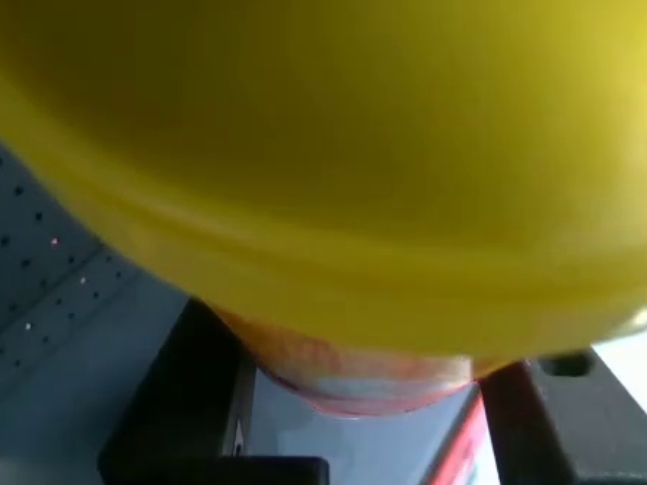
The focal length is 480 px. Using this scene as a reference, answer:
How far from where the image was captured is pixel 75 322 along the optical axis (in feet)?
1.24

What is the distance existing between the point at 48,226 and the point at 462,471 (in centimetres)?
32.7

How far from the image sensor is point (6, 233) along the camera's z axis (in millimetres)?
296

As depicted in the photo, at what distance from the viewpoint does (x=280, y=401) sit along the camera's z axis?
347 mm

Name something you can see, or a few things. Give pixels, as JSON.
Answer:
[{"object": "yellow lid", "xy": [365, 160]}]

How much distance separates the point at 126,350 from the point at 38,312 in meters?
0.07

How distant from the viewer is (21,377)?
0.35m

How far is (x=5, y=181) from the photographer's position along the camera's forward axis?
28.0 cm

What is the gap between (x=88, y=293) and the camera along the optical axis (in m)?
0.38

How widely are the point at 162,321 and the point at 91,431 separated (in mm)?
95

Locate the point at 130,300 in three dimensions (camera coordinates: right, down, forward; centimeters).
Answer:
(-16.2, 4.9, 39.6)

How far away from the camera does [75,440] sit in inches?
13.00

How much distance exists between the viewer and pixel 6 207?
0.945 feet

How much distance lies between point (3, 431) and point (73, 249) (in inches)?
5.40

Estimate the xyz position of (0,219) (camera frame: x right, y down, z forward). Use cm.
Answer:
(-19.8, -1.4, 28.9)
